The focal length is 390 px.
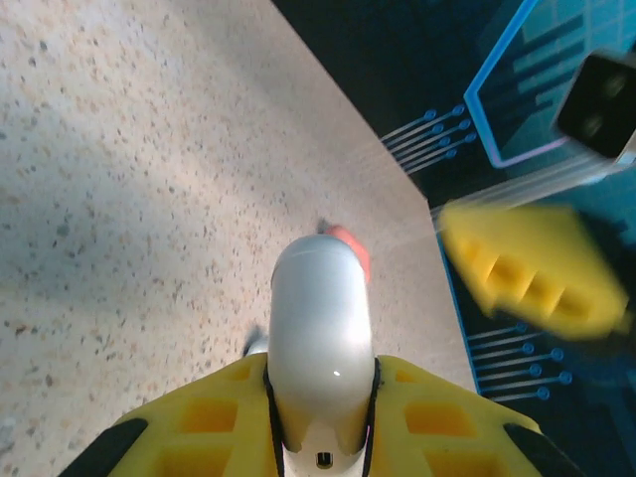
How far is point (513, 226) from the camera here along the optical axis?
0.14 metres

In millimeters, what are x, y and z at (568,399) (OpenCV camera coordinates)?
(396, 256, 604)

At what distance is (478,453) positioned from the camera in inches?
2.20

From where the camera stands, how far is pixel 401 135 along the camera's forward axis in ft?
2.05

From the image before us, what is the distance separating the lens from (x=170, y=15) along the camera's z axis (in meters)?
0.25

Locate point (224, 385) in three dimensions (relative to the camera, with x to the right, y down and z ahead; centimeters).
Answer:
(-1.8, 2.8, 7.5)

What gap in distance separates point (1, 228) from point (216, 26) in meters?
0.23

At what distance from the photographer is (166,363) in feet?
0.54

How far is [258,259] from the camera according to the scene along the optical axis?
24.5 cm

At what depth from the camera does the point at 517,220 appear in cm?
14.8

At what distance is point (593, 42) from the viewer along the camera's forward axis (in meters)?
0.50

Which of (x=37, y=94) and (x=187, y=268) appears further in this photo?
(x=187, y=268)

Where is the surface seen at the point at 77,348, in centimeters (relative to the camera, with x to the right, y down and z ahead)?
(-8.6, 3.9, 13.6)

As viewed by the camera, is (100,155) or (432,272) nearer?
(100,155)

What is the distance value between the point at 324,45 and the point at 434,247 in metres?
0.40

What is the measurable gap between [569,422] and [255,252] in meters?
0.62

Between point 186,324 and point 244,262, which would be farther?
point 244,262

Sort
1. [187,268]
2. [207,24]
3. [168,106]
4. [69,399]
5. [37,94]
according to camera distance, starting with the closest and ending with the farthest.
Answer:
[69,399] → [37,94] → [187,268] → [168,106] → [207,24]

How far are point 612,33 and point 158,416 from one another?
0.66 metres

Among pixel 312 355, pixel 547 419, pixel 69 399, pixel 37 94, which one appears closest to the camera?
pixel 312 355

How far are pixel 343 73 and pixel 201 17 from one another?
0.867ft

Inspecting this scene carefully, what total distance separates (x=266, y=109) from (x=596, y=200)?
0.65 m

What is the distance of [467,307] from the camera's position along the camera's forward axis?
743 mm
